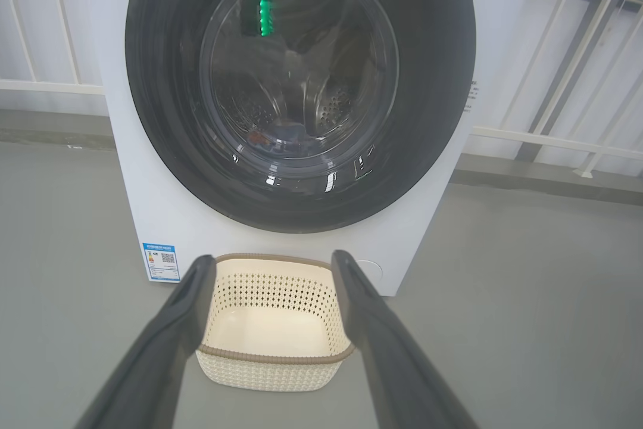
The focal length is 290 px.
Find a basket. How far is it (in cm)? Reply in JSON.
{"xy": [275, 347], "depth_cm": 56.3}
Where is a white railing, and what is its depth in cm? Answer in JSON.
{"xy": [8, 82], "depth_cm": 112.7}
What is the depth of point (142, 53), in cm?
37.4
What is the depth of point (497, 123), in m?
1.310
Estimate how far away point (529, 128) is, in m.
1.326
